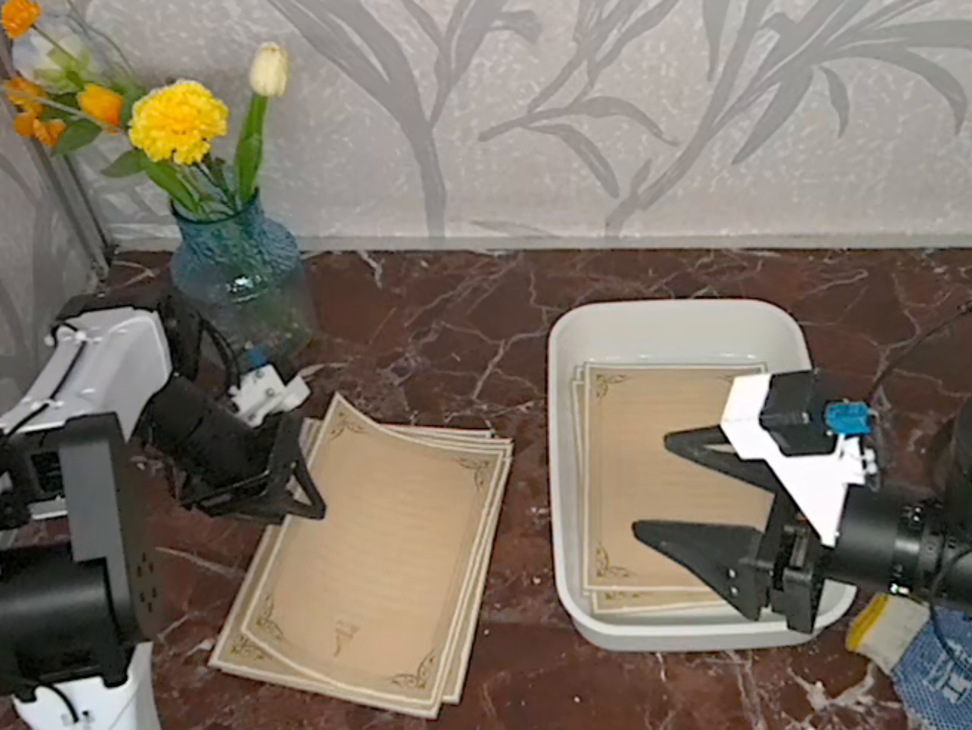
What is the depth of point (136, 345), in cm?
70.7
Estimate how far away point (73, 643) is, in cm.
56.4
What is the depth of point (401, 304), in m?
1.186
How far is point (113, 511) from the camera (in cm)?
56.6
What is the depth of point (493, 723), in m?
0.894
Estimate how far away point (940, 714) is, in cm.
88.3
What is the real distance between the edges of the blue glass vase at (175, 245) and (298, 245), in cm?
11.3
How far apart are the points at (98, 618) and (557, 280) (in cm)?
72.1
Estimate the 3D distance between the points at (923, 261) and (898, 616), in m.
0.454
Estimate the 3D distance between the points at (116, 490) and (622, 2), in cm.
69.1
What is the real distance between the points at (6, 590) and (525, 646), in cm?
46.8
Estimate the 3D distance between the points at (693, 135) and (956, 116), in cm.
28.0
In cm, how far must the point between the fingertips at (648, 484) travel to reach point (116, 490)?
28.2
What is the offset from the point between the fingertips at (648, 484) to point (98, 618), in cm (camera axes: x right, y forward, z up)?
-28.7, -3.9, -6.4
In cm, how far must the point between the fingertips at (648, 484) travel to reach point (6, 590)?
34.0
